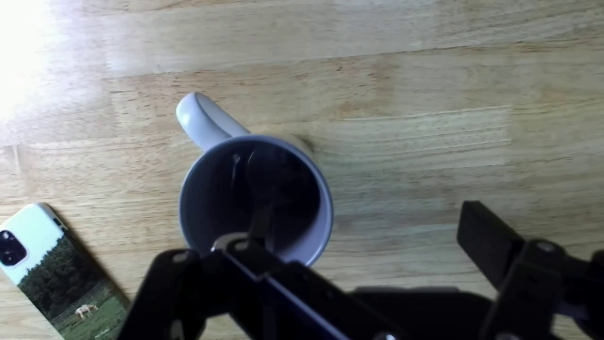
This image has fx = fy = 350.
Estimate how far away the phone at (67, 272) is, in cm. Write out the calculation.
Real size: about 7.6 cm
Edge pixels: (32, 303), (89, 254)
Apparent size = sqrt((89 - 32)^2 + (303 - 254)^2) = 75 px
Distance from the camera = focal length * real size / apparent size = 350 * 7.6 / 75 = 35.5 cm
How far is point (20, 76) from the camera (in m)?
0.30
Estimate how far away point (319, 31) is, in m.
0.29
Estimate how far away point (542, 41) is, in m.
0.28
